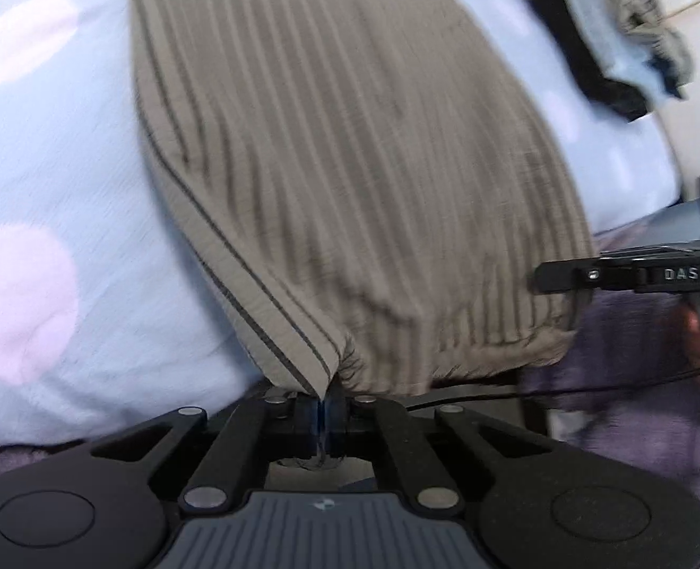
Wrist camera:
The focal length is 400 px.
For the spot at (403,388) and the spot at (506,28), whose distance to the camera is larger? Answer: spot at (506,28)
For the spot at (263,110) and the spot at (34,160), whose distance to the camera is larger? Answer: spot at (263,110)
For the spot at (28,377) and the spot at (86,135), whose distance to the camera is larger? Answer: spot at (86,135)
